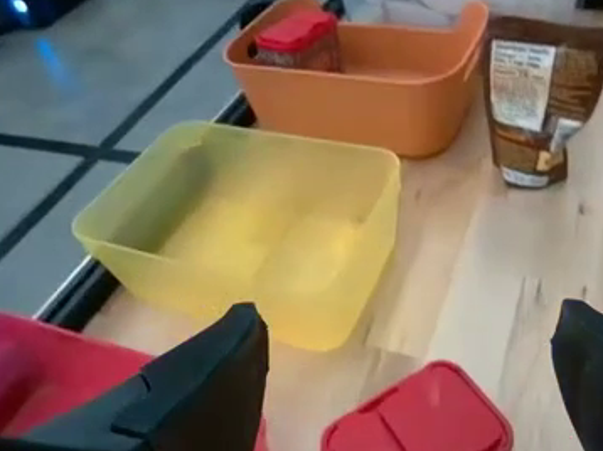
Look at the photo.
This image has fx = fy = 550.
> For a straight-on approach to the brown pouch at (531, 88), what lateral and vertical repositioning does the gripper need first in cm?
right by 10.7 cm, up by 2.4 cm
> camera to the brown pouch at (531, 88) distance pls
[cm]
37.3 cm
